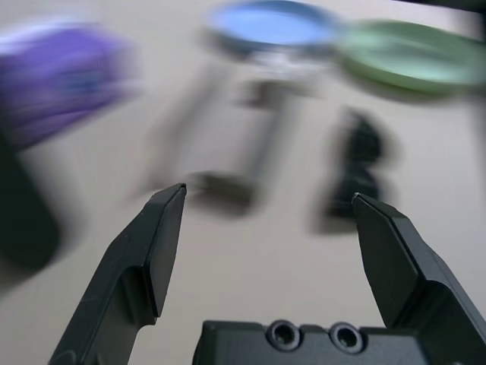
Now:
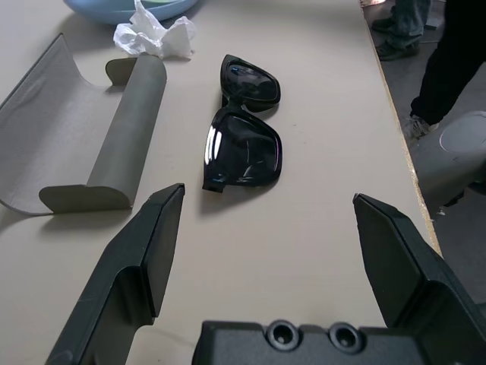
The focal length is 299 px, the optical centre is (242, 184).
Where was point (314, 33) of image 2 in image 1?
[424, 107]
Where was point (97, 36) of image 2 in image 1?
[230, 54]
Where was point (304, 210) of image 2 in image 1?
hidden
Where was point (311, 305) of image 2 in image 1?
hidden
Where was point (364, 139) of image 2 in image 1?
[455, 220]
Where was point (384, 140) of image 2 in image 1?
[474, 227]
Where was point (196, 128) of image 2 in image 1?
[308, 164]
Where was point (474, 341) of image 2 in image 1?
on the gripper
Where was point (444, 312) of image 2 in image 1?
on the gripper
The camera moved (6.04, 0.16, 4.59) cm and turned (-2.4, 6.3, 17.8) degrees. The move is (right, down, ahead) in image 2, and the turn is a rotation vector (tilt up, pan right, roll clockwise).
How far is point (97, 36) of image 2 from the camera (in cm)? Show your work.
Same point in image 1: (230, 54)
Lens distortion: small
With the camera's turn undone = (230, 54) rotated by (2.4, -6.3, -17.8) degrees = (154, 52)
Shift in x = 154 - 97 = 57 px
Pixels from centre = 154 - 242 = -88 px
Depth = (focal length · move right - pixels from centre · move ahead) / shift = (299 · 6.04 - (-88) · 4.59) / 57 = (1805.96 - (-403.92)) / 57 = 2209.88 / 57 = 38.8 cm
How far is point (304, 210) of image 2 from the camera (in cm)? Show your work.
Same point in image 1: hidden, so can't triangulate
Estimated depth ≈ 19.0 cm
